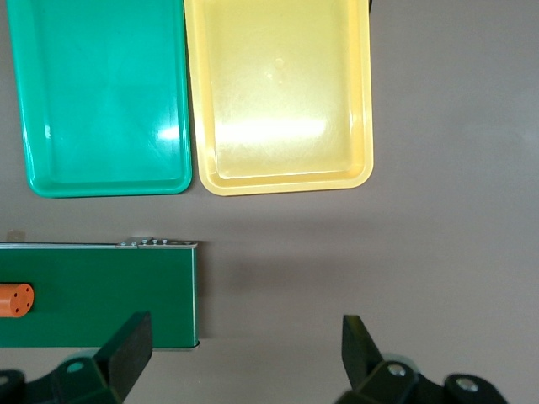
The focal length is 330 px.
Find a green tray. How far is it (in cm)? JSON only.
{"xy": [102, 76], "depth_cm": 50.2}
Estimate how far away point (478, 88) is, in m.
0.508
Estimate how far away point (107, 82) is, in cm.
50.3
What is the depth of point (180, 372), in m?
0.553
